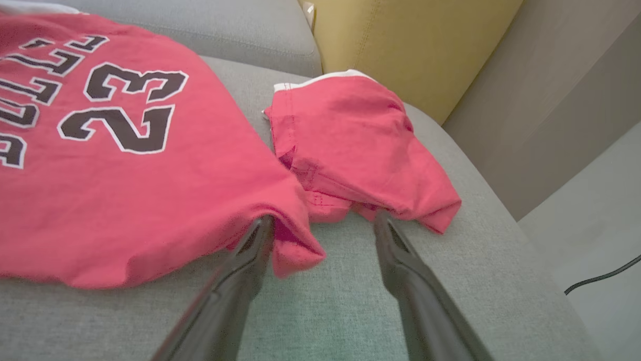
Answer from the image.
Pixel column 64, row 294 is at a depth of one hundred twenty millimetres.
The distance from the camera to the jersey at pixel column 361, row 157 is two hundred six millimetres.
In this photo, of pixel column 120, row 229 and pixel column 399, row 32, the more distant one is pixel column 399, row 32.
